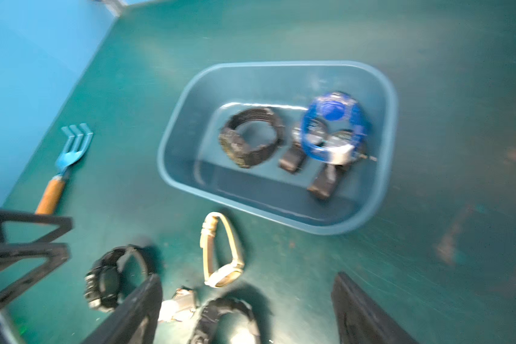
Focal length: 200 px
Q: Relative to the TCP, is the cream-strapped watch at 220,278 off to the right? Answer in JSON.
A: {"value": false}
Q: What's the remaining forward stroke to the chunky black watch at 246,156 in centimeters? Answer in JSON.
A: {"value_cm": 16.6}
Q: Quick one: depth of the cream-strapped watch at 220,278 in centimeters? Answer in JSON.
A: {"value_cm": 21.6}
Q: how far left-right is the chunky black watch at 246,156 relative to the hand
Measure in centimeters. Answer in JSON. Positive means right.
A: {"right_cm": 0.6}
